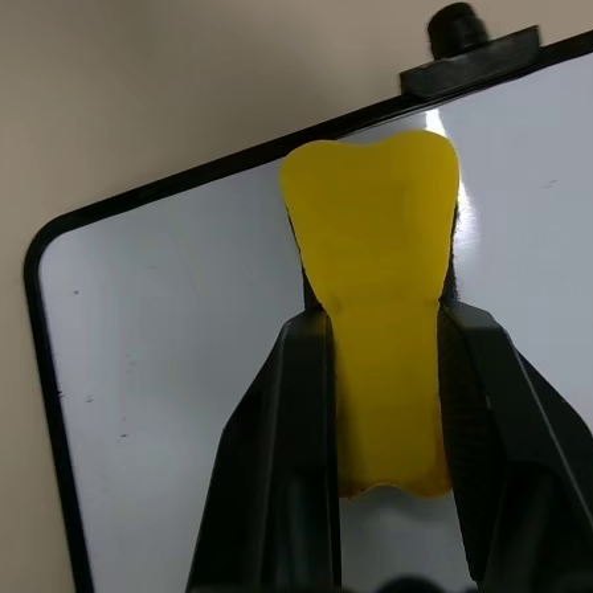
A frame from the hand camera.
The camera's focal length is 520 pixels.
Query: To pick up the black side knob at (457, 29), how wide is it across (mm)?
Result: 11 mm
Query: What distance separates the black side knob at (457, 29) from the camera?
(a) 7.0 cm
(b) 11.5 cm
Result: b
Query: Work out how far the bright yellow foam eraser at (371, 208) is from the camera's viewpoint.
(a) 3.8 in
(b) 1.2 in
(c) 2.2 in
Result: a
